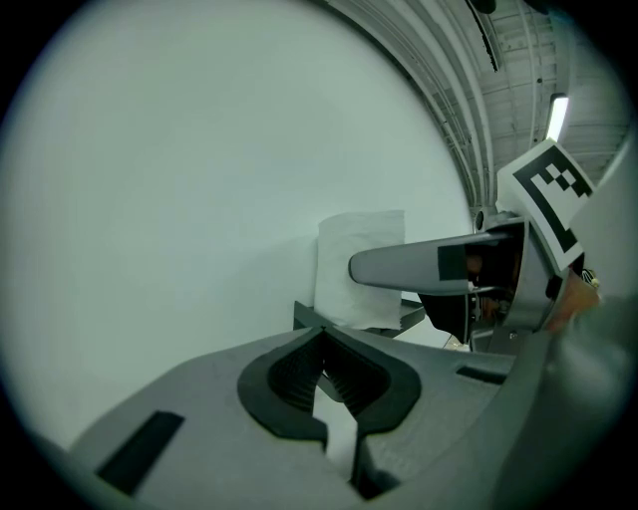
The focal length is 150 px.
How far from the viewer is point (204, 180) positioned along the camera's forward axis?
0.407 ft

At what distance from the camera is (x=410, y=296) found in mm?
347

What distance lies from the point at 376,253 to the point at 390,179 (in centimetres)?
29.8

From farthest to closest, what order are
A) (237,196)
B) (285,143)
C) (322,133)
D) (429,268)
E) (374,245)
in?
1. (322,133)
2. (285,143)
3. (237,196)
4. (374,245)
5. (429,268)

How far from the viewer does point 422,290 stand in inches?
3.10

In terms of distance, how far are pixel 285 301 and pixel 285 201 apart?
0.121 m

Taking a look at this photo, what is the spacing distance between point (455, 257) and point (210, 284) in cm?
19.6

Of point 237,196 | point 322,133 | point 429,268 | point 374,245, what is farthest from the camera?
point 322,133

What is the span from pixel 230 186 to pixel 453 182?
138.0cm

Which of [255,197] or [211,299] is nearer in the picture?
[211,299]

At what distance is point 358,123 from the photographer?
259mm

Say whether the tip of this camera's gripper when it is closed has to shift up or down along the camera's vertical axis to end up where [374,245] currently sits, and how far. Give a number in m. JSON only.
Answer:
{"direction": "up", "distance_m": 0.061}

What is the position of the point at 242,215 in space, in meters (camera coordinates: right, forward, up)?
(-0.083, 0.148, 0.041)

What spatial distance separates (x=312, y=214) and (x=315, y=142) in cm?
11.7

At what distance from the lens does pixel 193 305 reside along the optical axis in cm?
12.0

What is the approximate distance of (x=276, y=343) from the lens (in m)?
0.079

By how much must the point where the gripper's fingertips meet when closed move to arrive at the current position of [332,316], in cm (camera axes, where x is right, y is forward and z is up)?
(0.4, 2.4, -0.5)

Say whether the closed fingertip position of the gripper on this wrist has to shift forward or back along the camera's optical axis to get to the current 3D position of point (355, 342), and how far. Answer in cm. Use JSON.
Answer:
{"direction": "back", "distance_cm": 2.8}

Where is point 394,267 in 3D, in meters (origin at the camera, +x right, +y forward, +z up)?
(0.048, 0.092, -0.009)

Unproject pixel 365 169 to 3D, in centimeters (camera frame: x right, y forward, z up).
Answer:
(8.7, 26.0, 16.2)

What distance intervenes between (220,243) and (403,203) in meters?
0.386

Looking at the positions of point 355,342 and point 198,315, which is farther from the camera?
point 198,315

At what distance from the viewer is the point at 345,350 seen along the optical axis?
0.080 metres

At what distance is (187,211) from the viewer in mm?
117

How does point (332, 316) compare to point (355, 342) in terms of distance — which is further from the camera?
point (332, 316)

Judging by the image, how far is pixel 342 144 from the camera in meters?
0.229

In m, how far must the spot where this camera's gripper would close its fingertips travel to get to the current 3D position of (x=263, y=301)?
0.087
